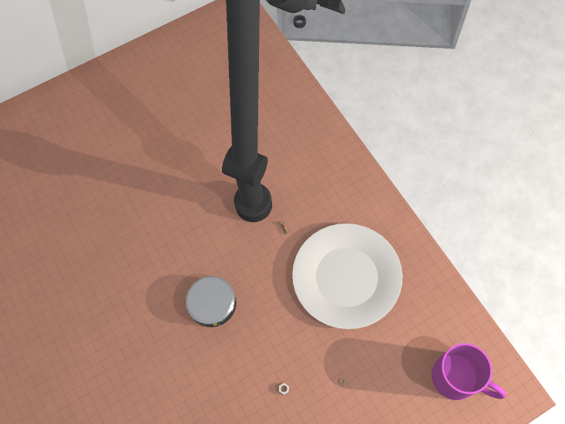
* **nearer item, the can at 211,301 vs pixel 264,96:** the can at 211,301
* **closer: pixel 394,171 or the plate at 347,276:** the plate at 347,276
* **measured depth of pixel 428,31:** 2.34m
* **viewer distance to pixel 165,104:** 1.25m
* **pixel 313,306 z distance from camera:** 1.06m
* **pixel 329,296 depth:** 1.07m
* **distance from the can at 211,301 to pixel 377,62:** 1.54m
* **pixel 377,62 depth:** 2.32m
